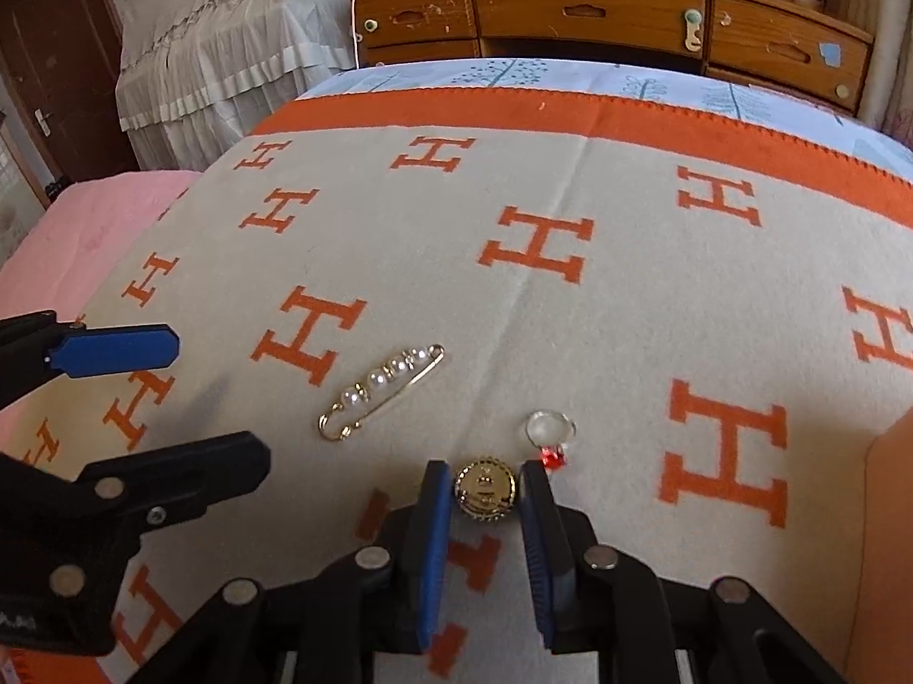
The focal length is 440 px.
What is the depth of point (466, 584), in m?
0.115
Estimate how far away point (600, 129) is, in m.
0.252
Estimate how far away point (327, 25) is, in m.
0.876
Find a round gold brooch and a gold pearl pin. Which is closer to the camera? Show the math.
Round gold brooch: at (486, 490), depth ≈ 12.4 cm
Gold pearl pin: at (383, 391), depth ≈ 15.7 cm
Comparison: 12.4 < 15.7
Answer: round gold brooch
